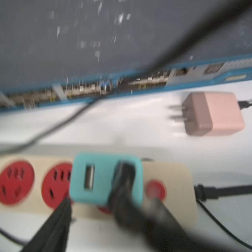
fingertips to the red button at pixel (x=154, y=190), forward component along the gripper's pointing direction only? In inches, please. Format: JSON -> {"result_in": 0.8}
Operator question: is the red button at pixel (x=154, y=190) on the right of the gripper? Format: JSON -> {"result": true}
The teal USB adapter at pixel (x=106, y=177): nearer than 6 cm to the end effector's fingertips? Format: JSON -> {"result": true}
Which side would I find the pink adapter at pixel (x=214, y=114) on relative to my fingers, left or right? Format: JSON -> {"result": "right"}
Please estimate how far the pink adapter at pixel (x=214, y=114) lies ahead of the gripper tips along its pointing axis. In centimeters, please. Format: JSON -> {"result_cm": 6.8}
